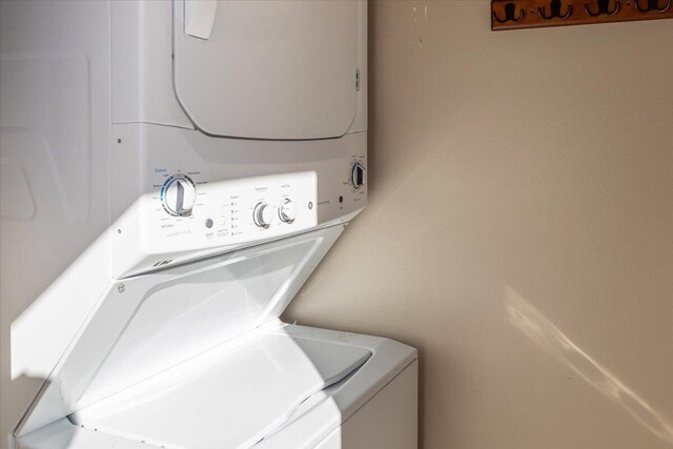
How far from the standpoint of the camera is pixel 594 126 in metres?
2.08

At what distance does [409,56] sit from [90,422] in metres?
1.49

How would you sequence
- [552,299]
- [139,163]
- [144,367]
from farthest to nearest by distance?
1. [552,299]
2. [144,367]
3. [139,163]

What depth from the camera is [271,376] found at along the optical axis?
76.4 inches

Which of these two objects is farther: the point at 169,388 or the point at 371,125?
the point at 371,125

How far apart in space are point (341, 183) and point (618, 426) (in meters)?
1.17

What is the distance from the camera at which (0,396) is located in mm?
1548

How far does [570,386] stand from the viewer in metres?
2.18

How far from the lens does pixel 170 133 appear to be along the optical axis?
133 cm

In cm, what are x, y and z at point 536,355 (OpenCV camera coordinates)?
(66, 43, 221)

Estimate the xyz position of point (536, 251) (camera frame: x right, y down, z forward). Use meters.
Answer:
(0.65, 0.09, 2.18)

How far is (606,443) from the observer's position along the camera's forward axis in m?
2.15

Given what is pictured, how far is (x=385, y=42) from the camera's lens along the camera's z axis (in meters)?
2.31

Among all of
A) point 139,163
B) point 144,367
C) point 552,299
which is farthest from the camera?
point 552,299

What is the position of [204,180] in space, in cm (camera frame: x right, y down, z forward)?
(-28, -9, 142)

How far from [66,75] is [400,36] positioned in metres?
1.24

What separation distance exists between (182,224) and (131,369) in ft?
1.84

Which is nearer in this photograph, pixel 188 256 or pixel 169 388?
pixel 188 256

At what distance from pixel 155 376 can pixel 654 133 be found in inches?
63.5

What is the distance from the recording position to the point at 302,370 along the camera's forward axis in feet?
6.57

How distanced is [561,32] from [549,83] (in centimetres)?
16

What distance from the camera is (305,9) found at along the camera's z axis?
5.83 feet

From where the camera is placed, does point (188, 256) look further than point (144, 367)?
No
